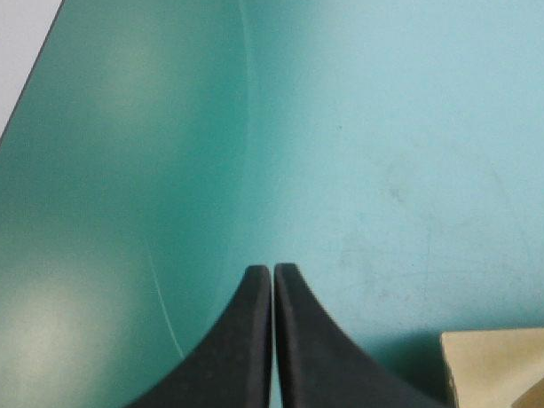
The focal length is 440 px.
Of the spot at (18, 125) and the spot at (317, 381), the lower depth value goes to the spot at (317, 381).
Out of the spot at (518, 22) and the spot at (484, 276), the one further from the camera is the spot at (518, 22).
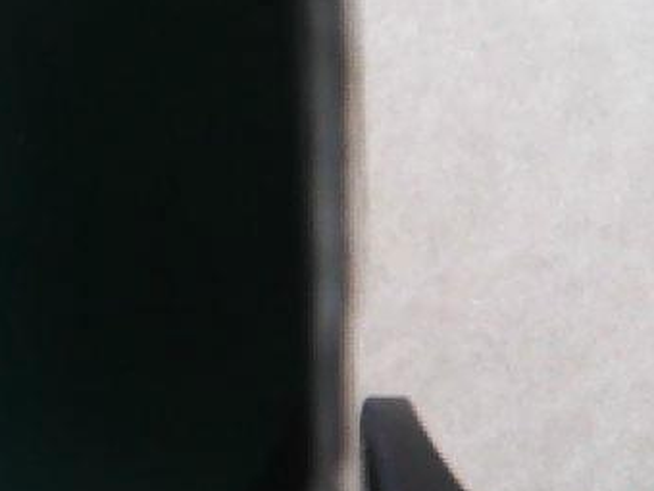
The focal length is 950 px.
Of the spot at (387, 339) and the spot at (220, 49), the lower depth value goes to the spot at (220, 49).
Out of the spot at (324, 291) and the spot at (370, 432), the one further from the camera is the spot at (324, 291).
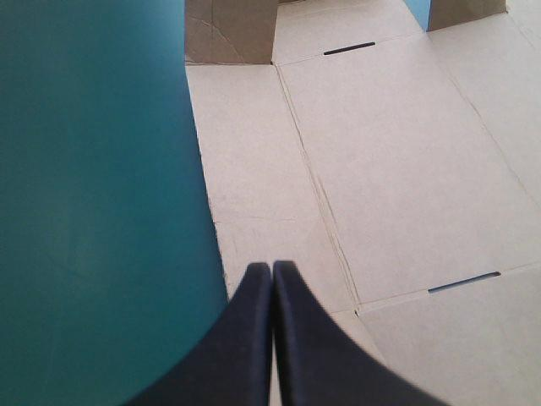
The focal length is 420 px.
Of the spot at (31, 323) and the spot at (108, 170), the lower depth value goes to the spot at (31, 323).
Out of the spot at (76, 284) and the spot at (199, 146), the one further from the camera is the spot at (199, 146).
